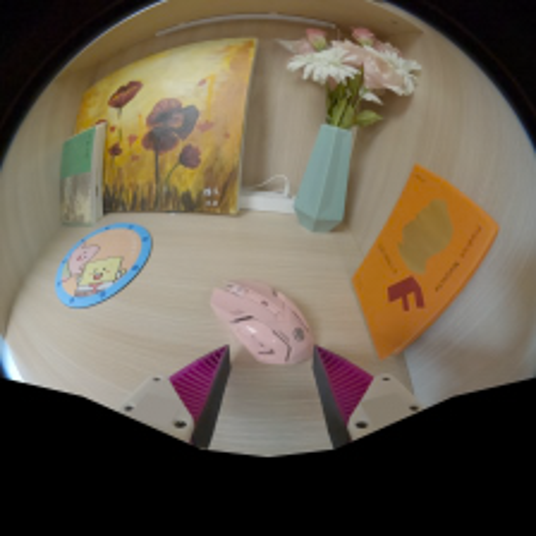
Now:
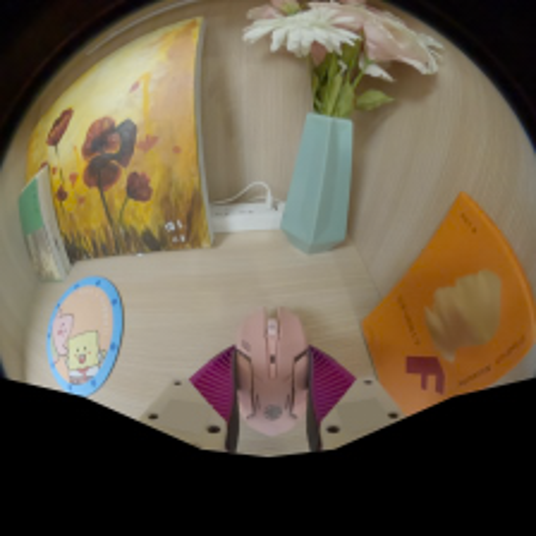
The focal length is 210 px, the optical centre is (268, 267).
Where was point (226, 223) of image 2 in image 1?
[250, 201]
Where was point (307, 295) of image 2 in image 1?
[308, 255]
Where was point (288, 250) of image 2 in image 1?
[296, 227]
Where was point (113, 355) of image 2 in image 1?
[133, 274]
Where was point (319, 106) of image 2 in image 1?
[329, 119]
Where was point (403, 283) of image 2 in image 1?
[381, 233]
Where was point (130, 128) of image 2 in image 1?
[193, 111]
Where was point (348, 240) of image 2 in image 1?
[345, 226]
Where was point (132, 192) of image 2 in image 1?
[184, 160]
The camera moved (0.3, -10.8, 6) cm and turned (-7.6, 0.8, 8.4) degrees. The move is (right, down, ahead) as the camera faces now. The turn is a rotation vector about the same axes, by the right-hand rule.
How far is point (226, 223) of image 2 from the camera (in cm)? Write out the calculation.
In image 1: (250, 201)
Lens distortion: small
With the camera's turn undone = (250, 201) rotated by (7.6, -0.8, -8.4) degrees = (234, 173)
Disparity in y = 173 - 223 = -50 px
Pixels from centre = 173 - 267 = -94 px
Depth = (focal length * move down - pixels from centre * move ahead) / disparity = (210 * (-10.8) - (-94) * 6) / (-50) = (-2268 - (-564)) / (-50) = -1704 / (-50) = 34.1 cm
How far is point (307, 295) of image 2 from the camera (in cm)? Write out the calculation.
In image 1: (308, 255)
Lens distortion: small
With the camera's turn undone = (308, 255) rotated by (7.6, -0.8, -8.4) degrees = (301, 221)
Disparity in y = 221 - 295 = -74 px
Pixels from centre = 221 - 267 = -46 px
Depth = (focal length * move down - pixels from centre * move ahead) / disparity = (210 * (-10.8) - (-46) * 6) / (-74) = (-2268 - (-276)) / (-74) = -1992 / (-74) = 26.9 cm
